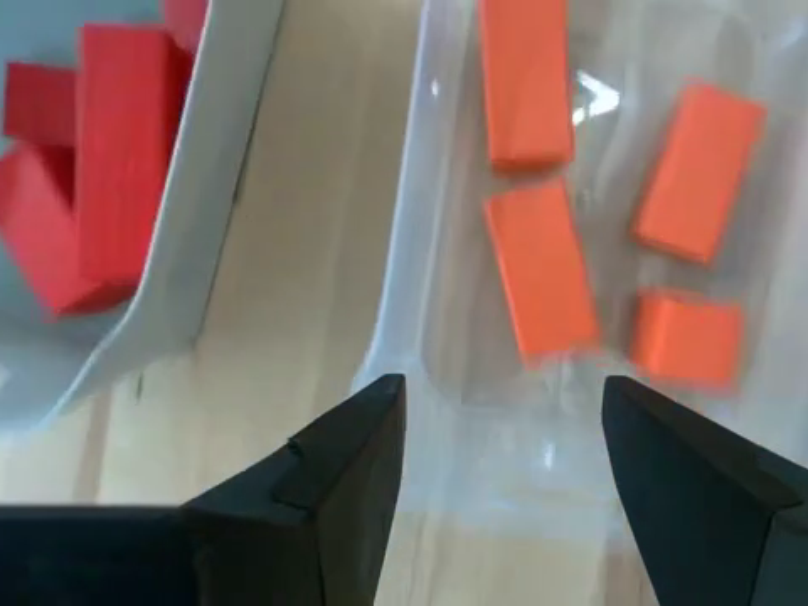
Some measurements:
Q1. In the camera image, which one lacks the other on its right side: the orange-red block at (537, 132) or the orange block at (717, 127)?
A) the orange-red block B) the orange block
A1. B

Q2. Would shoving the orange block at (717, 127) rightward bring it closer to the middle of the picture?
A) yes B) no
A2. B

